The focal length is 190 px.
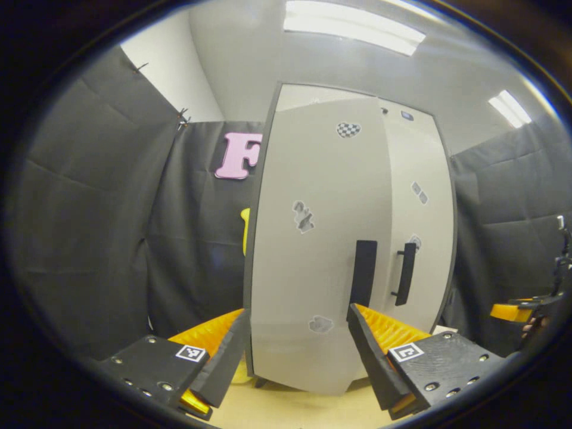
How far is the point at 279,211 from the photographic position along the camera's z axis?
0.405 meters

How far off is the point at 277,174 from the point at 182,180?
2.879 ft

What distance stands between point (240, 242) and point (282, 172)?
2.274 ft

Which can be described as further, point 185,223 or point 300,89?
point 185,223

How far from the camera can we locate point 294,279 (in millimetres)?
367

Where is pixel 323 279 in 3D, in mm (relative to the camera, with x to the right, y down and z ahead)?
(71, 142, 344)

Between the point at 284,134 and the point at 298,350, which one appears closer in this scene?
the point at 298,350

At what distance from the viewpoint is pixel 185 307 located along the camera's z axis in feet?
2.878

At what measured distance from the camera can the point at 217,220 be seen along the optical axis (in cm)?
101.7

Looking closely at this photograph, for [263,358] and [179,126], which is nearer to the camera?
[263,358]

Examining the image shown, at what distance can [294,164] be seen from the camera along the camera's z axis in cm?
41.0

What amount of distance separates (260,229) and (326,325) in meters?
0.276

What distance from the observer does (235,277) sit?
3.169ft

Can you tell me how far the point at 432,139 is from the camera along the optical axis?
1.475 feet

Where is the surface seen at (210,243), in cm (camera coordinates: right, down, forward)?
(-41.7, 18.2, 98.0)

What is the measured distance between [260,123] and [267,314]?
1.304m

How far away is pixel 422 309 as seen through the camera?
0.356 metres
